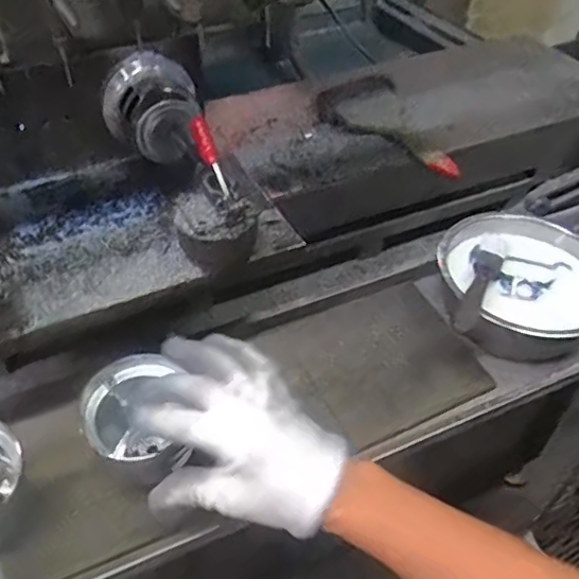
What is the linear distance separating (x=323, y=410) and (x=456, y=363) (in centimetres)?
14.9

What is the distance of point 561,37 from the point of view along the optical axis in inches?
79.03

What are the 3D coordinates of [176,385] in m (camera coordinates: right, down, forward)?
(-0.079, 0.067, 0.413)

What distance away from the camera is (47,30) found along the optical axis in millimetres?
493

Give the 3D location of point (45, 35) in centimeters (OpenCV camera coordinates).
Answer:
(-20.8, -21.6, 49.5)

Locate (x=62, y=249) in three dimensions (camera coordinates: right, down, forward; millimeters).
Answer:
(-199, -35, 509)

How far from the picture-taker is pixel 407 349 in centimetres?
60.5

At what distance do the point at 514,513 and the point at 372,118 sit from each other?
0.98 m

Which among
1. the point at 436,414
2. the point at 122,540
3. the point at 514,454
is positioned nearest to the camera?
the point at 122,540

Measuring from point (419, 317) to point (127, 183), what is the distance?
0.33m

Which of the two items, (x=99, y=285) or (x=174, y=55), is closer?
(x=99, y=285)

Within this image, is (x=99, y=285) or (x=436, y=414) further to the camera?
(x=436, y=414)

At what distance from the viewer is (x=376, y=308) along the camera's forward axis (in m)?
0.63

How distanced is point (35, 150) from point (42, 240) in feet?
0.33

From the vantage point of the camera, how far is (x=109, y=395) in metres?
0.48

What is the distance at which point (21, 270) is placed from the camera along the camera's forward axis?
48.7cm

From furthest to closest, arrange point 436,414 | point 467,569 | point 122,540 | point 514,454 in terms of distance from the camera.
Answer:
1. point 514,454
2. point 436,414
3. point 122,540
4. point 467,569

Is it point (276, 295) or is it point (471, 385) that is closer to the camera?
point (471, 385)

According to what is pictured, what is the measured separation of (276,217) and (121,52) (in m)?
0.21

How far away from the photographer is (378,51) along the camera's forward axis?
4.486 ft

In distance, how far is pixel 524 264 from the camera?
626 mm

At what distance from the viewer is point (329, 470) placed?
40.4 centimetres

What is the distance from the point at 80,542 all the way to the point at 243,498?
166 mm
